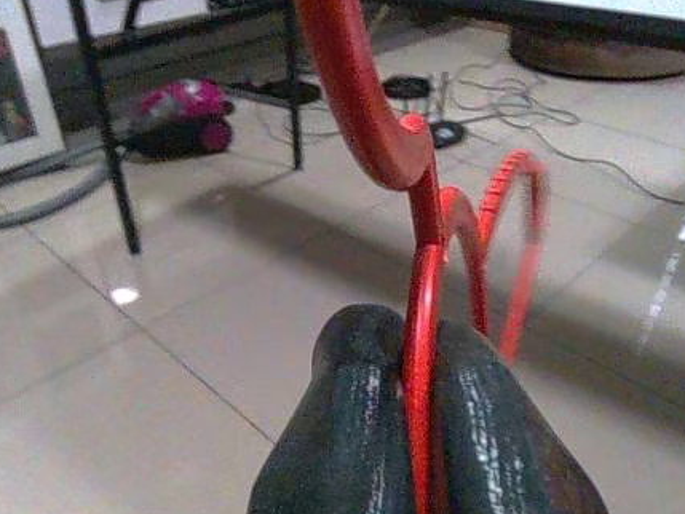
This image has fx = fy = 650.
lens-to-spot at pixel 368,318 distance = 8 centimetres.
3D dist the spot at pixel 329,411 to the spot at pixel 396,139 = 3 centimetres.
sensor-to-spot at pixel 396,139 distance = 7 centimetres.
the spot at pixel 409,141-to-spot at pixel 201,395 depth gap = 105 centimetres.
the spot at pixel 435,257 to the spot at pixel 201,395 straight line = 110 centimetres.
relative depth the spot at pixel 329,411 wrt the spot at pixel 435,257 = -2 centimetres.
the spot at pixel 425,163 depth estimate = 8 centimetres.
